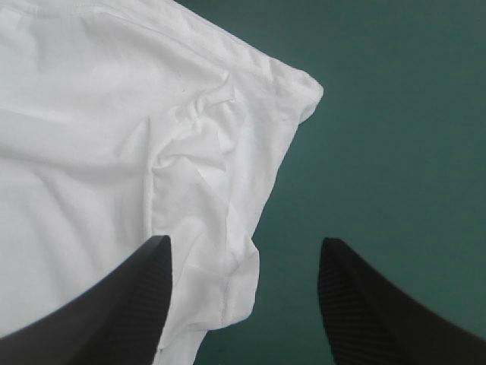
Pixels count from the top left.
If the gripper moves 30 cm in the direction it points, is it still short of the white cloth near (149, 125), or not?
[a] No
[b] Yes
[a] No
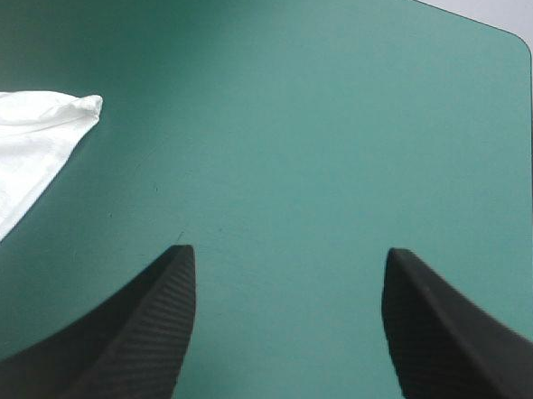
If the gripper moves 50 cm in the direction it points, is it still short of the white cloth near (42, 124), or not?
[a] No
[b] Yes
[a] No
